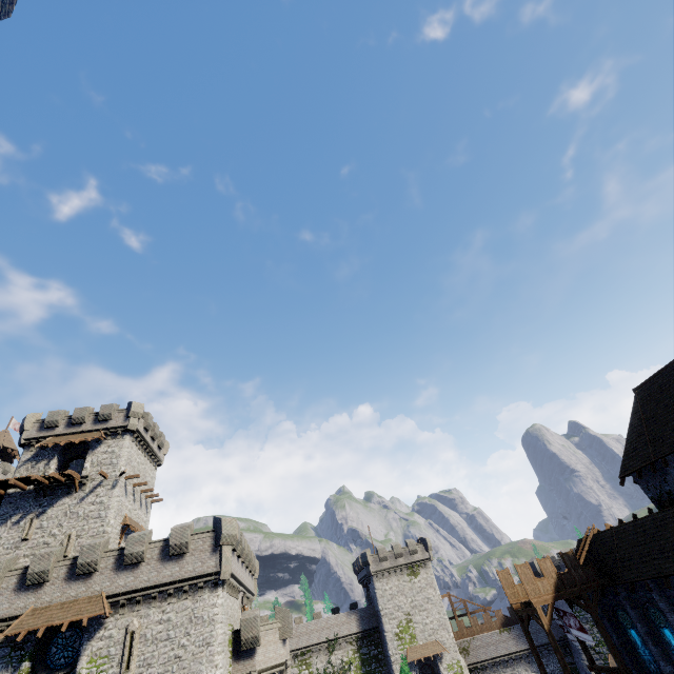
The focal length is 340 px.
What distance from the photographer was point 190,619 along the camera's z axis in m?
22.8

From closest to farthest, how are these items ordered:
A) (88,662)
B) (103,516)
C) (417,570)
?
(88,662), (103,516), (417,570)

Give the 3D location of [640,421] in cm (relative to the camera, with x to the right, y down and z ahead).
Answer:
(2372, 662, 2631)

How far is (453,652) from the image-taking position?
47.0 metres

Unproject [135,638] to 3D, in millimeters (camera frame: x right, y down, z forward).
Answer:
(-13072, 19557, 21844)

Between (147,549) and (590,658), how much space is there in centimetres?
3286

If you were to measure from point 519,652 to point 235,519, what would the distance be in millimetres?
50002

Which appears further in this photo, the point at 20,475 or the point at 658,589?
the point at 20,475

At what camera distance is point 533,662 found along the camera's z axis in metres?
47.2

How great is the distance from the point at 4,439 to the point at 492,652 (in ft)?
301

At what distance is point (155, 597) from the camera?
2325cm

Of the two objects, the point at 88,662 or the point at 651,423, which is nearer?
the point at 88,662

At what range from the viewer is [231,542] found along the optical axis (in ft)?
84.5

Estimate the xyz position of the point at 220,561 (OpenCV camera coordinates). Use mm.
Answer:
(-8514, 16450, 24656)

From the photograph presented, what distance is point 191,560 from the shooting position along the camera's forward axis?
24.6m

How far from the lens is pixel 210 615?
23016mm

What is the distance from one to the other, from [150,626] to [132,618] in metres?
1.35

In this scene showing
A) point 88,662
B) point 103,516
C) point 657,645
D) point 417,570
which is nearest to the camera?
point 88,662

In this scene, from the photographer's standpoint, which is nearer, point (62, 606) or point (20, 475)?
point (62, 606)

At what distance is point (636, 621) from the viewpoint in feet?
76.5

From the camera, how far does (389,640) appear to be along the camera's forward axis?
155 ft

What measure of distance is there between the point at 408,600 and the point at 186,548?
41157 millimetres

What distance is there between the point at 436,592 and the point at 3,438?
83.2 meters
